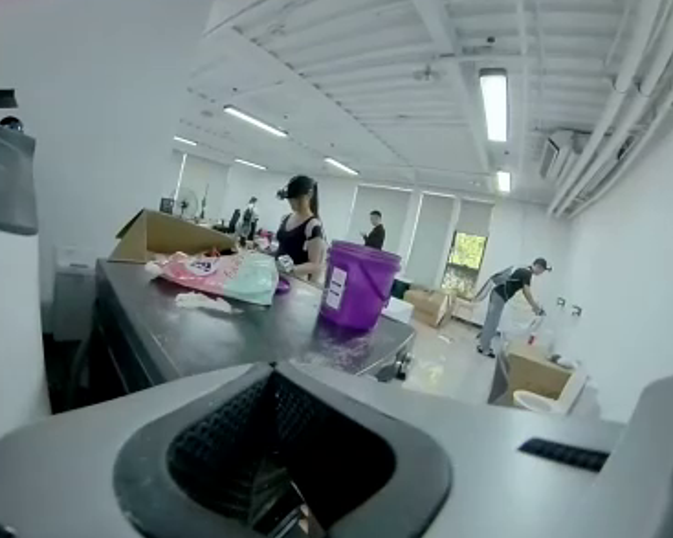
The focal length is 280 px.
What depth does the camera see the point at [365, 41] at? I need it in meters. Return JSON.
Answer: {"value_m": 1.878}
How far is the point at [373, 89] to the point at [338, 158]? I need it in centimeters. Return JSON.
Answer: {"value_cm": 181.8}
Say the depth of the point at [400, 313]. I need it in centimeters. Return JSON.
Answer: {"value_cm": 333.5}
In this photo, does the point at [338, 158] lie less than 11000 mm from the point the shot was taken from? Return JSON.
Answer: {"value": true}
